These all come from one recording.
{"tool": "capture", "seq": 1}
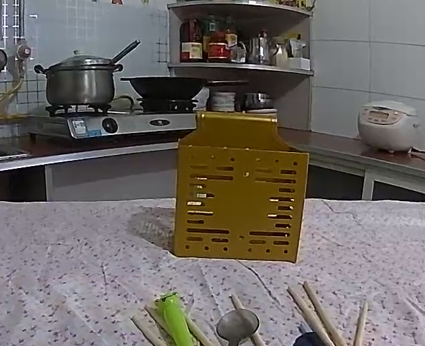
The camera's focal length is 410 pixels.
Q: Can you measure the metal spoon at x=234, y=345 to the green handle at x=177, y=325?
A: About 49 millimeters
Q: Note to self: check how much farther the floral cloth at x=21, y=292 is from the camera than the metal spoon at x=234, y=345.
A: About 49 millimeters
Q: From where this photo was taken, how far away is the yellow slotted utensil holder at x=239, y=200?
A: About 471 millimeters
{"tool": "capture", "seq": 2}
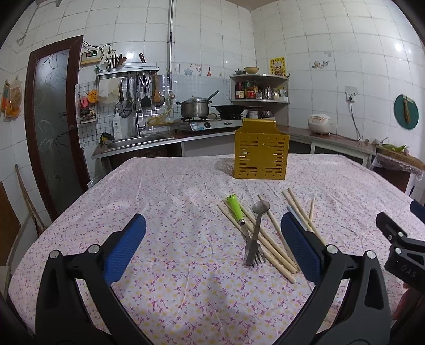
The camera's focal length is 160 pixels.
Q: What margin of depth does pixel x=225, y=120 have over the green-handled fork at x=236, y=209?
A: About 1106 millimeters
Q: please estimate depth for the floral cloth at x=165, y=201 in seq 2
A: About 347 millimeters
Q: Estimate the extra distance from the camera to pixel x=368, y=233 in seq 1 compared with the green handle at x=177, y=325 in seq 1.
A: About 299 millimeters
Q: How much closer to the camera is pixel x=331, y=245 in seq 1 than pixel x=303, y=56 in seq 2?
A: 871 millimeters
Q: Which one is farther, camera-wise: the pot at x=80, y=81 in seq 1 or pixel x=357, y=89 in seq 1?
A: Pixel x=357, y=89 in seq 1
